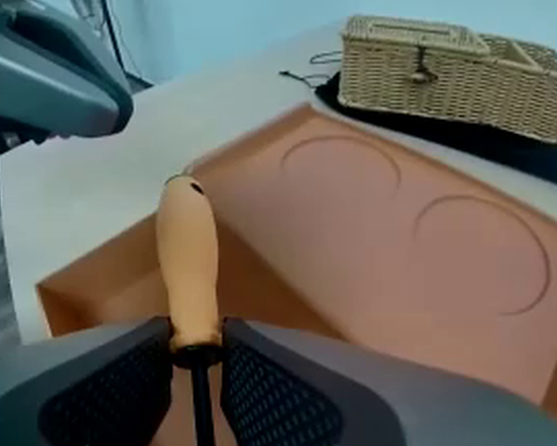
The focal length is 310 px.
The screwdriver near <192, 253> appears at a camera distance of thirteen centimetres.
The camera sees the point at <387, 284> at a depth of sixteen centimetres.
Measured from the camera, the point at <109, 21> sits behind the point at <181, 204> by one hundred thirty-one centimetres.
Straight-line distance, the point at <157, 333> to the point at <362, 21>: forty-five centimetres.
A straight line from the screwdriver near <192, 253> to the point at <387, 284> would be ten centimetres long.
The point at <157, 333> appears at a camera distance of ten centimetres.
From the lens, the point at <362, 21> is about thirty-eight centimetres away.
